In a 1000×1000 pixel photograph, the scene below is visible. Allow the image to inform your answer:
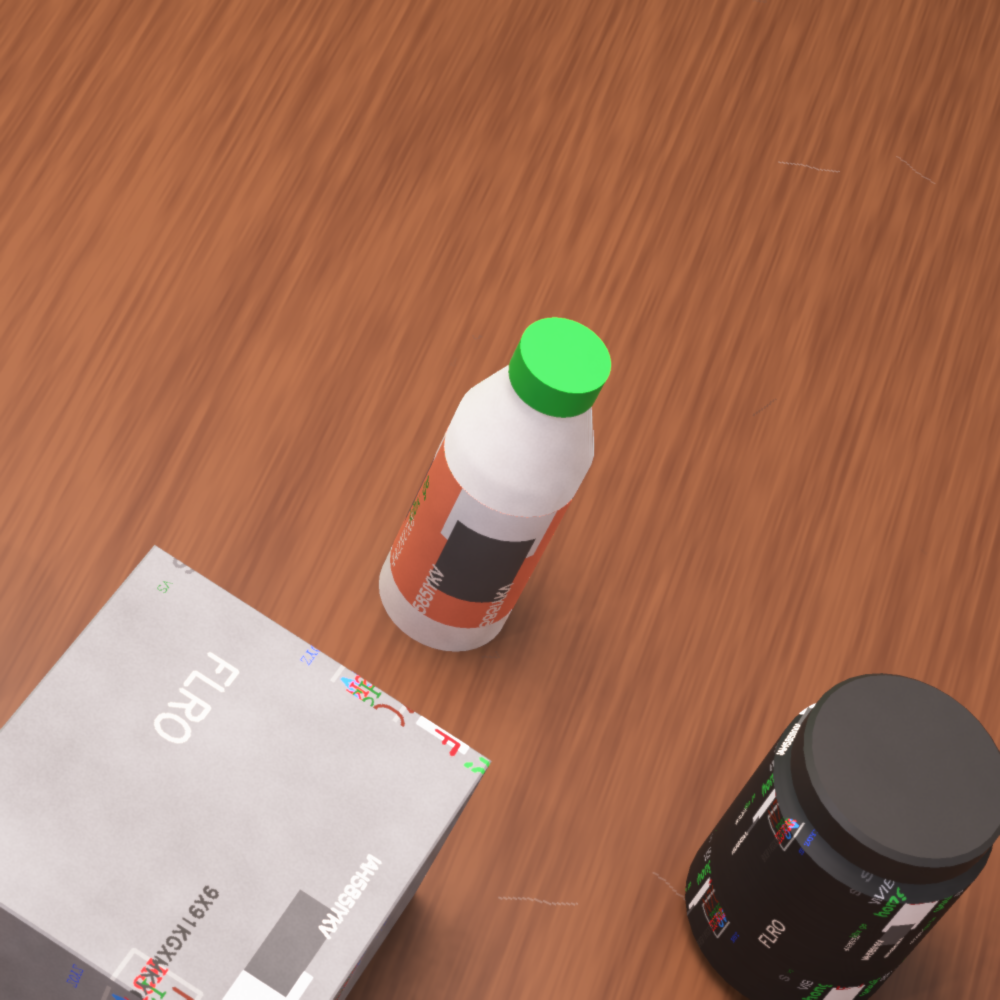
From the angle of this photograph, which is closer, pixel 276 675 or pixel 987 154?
pixel 276 675

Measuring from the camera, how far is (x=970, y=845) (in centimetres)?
89.2

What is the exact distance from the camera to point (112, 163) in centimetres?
109.4

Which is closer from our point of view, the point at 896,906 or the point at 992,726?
the point at 896,906

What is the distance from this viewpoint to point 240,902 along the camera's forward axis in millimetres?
829

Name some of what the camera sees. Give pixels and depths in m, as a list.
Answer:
- jar [847, 842]: 0.887 m

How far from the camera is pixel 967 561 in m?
1.11

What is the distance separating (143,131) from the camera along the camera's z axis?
3.635 feet

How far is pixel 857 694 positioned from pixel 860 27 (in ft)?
1.47

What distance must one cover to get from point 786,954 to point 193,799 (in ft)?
0.68

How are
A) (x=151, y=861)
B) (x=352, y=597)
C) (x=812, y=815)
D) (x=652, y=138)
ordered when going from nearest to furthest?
(x=151, y=861)
(x=812, y=815)
(x=352, y=597)
(x=652, y=138)

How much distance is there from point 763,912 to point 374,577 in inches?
7.42

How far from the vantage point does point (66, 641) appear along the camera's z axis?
96.5cm

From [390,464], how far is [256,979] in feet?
0.91

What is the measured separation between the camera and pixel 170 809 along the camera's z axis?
0.84 m

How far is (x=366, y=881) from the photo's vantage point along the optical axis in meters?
0.85

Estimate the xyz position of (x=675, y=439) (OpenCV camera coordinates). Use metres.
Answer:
(0.066, -0.023, 1.098)

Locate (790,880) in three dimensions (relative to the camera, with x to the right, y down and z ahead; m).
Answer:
(0.091, 0.119, 0.909)
